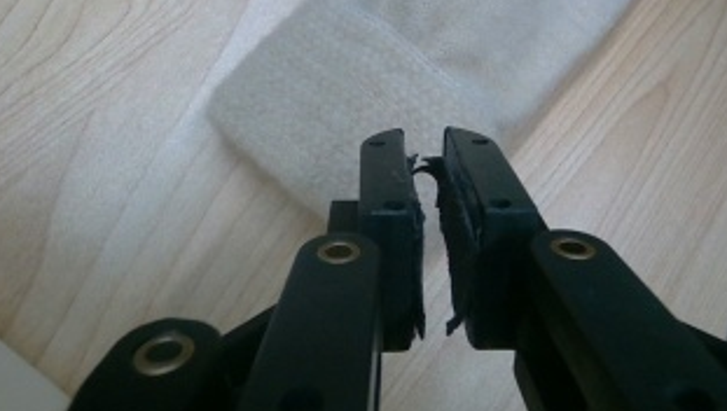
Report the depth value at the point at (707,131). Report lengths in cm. Estimated at 17.1 cm.
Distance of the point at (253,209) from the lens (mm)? Estimated at 152 mm.
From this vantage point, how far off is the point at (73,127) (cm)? I'd estimate 15.2 cm.
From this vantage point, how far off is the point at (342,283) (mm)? I'd say 70 mm.
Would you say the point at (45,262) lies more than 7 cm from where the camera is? yes
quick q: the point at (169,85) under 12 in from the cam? yes
